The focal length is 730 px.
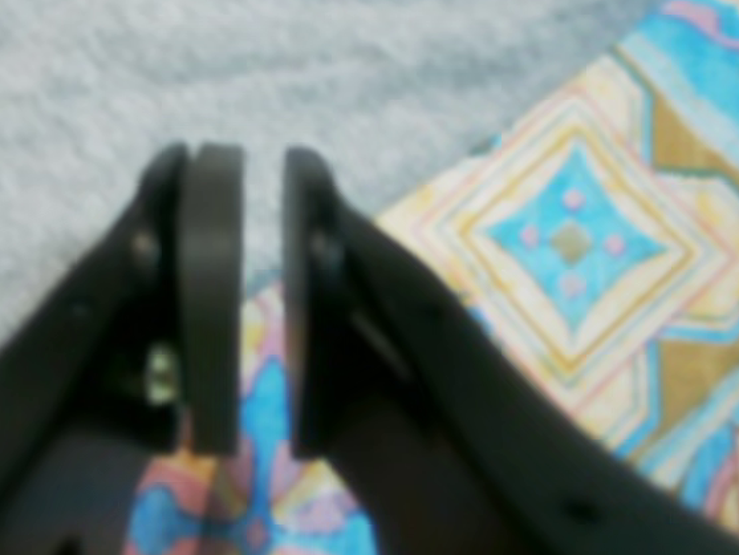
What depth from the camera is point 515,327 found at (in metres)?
0.159

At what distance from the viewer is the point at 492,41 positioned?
0.560 ft

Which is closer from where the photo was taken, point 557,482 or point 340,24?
point 557,482

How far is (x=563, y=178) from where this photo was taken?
168 mm

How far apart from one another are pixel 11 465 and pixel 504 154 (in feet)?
0.432

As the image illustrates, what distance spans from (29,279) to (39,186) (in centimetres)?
2.1

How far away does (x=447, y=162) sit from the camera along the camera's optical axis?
0.539 feet

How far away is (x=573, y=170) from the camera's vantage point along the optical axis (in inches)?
6.66

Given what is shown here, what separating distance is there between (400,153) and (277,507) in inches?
3.11

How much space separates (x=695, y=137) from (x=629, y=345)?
51 mm

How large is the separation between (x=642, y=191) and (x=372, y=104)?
6.2 centimetres

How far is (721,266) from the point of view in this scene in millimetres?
169

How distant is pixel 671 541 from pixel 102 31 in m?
0.149

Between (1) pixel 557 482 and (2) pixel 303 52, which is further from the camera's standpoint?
(2) pixel 303 52

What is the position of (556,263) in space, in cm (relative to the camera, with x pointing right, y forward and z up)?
(3.9, 16.4, 0.3)

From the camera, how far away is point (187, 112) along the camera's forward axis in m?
0.157

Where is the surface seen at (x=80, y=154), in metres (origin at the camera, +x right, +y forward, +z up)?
(-0.064, 0.151, 0.027)

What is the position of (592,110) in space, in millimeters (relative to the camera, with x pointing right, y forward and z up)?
(49, 172, 38)

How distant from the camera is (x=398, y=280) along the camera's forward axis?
8.7 cm

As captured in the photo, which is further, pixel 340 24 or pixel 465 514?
pixel 340 24

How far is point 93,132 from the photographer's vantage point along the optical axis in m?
0.153
